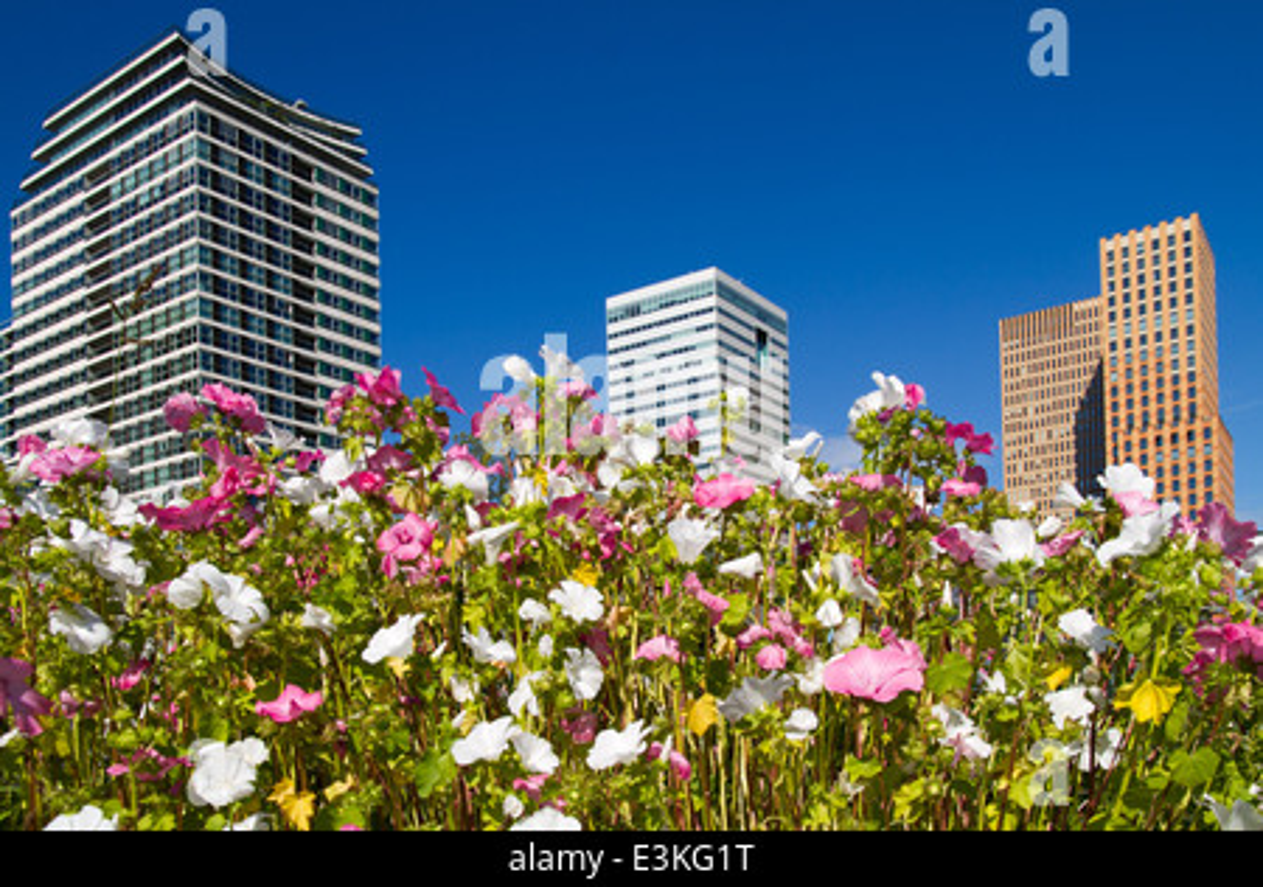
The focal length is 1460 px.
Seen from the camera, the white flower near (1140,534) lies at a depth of 1.094m.
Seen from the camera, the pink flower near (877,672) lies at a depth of 1.092m.
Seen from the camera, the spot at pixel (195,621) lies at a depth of 1.099m.
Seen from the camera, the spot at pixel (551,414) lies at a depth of 1.130m.
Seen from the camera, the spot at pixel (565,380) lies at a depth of 1.131m.
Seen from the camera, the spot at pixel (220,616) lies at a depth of 1.099m.
